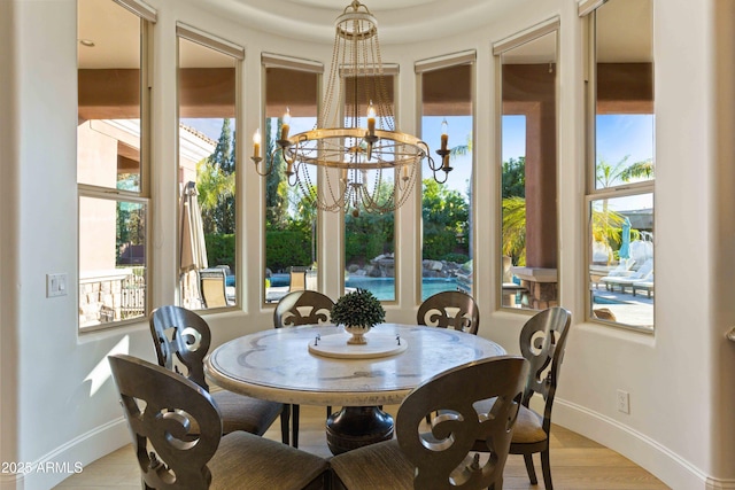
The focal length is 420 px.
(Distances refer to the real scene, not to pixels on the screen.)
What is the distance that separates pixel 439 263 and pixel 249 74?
2.33 metres

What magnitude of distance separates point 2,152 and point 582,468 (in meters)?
3.53

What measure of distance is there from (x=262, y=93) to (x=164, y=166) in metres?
1.11

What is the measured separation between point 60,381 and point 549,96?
3.75 m

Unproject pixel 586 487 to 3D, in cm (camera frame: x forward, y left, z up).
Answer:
(227, -117, -129)

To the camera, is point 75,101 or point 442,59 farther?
point 442,59

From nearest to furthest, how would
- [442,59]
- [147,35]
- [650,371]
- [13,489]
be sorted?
[13,489] → [650,371] → [147,35] → [442,59]

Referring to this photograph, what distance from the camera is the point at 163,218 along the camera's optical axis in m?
3.08

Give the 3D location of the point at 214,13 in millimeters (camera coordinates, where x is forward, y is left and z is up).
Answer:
(3381, 1220, 1846)

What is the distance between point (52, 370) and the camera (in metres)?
2.30

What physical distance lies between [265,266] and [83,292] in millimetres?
1408

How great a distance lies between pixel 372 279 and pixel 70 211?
236cm

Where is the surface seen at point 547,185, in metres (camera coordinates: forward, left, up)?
(3.30, -1.40, 0.46)

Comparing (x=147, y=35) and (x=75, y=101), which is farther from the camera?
(x=147, y=35)

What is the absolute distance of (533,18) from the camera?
3262 millimetres

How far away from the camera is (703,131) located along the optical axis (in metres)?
2.07

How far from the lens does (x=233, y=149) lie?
3598 millimetres

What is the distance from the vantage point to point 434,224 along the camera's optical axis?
3863mm

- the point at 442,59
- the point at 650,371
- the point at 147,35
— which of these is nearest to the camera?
the point at 650,371

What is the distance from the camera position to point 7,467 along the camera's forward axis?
2070mm

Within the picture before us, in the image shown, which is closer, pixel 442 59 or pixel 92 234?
pixel 92 234

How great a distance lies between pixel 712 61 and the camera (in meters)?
2.03

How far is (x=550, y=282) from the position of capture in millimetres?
3250
